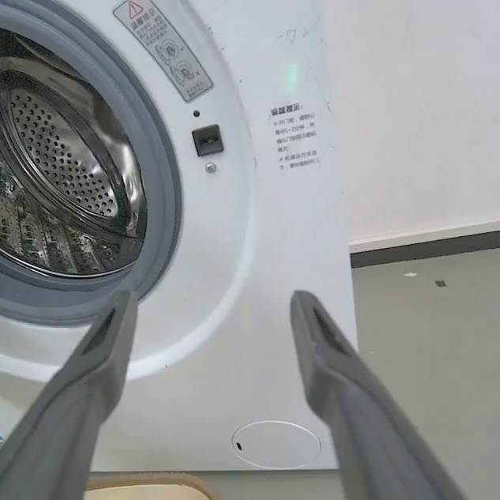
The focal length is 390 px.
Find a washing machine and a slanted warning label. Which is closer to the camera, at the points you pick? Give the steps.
Washing machine: at (94, 135), depth ~ 70.9 cm
Slanted warning label: at (294, 125), depth ~ 27.8 cm
Depths: 27.8 < 70.9
Answer: slanted warning label
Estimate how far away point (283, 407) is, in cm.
45.8
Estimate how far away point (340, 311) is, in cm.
36.5
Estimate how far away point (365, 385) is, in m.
0.077
